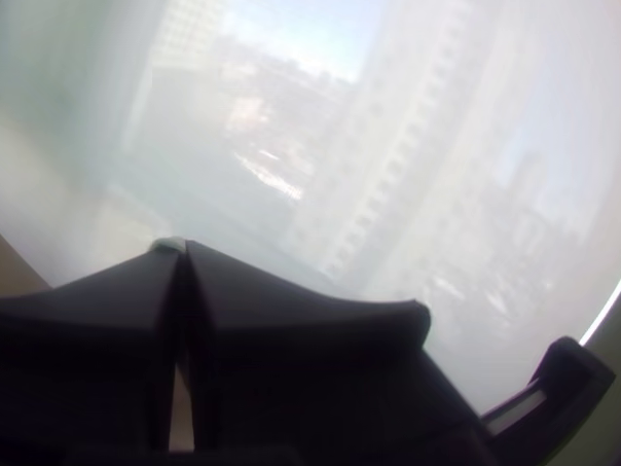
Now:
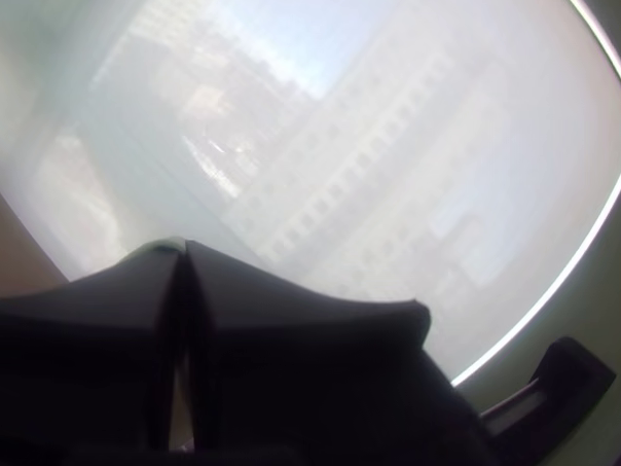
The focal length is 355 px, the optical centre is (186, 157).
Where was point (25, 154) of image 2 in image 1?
[71, 233]
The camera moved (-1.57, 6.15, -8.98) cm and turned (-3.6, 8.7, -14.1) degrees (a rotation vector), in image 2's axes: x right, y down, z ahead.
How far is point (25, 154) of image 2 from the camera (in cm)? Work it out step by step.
Same point in image 1: (71, 233)
Lens distortion: too large to triangulate
Estimated depth: about 95.5 cm
